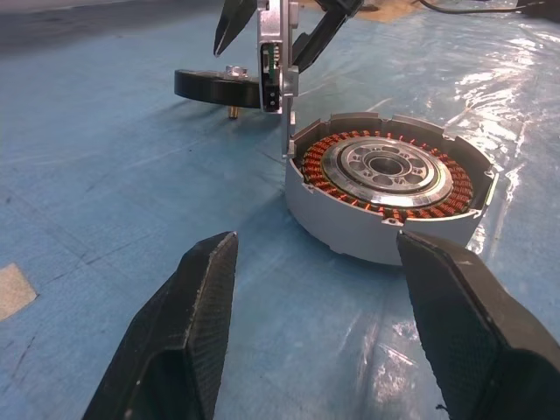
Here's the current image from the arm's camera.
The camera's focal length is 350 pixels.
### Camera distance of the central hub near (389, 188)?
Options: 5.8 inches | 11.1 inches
5.8 inches

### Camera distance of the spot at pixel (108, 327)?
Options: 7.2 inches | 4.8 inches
4.8 inches

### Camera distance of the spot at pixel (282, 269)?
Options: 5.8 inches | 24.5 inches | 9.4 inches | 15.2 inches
5.8 inches

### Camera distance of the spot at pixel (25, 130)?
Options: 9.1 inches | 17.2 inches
9.1 inches

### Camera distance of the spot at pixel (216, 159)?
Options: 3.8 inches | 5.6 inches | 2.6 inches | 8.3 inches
8.3 inches

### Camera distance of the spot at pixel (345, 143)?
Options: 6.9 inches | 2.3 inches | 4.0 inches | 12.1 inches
6.9 inches

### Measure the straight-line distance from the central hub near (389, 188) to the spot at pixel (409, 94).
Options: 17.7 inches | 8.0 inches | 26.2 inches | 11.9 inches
8.0 inches

